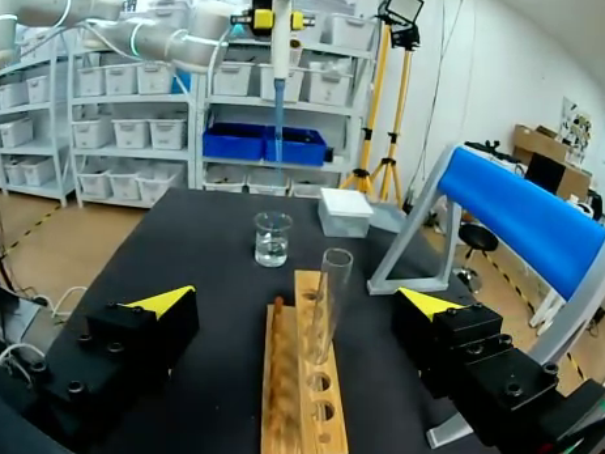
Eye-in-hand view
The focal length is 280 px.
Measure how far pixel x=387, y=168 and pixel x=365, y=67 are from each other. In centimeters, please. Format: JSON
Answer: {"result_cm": 81.9}
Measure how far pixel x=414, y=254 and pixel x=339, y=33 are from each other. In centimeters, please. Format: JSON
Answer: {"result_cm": 160.9}
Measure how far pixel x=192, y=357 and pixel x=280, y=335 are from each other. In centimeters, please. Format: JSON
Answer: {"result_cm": 11.8}
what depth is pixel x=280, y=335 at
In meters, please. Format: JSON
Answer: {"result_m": 0.337}
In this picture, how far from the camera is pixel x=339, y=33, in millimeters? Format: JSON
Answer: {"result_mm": 1486}
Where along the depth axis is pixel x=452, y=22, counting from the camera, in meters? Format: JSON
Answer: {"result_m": 1.835}
